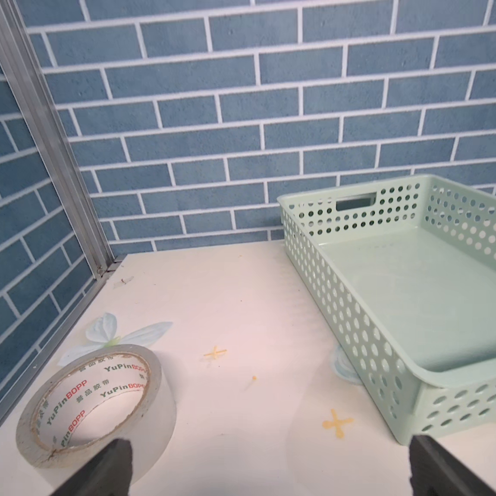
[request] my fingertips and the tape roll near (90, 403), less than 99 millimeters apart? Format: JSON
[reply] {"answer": false}
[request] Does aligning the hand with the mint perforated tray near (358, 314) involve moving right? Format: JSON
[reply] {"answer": true}
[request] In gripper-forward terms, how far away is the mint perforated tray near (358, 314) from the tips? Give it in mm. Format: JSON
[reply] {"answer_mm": 118}
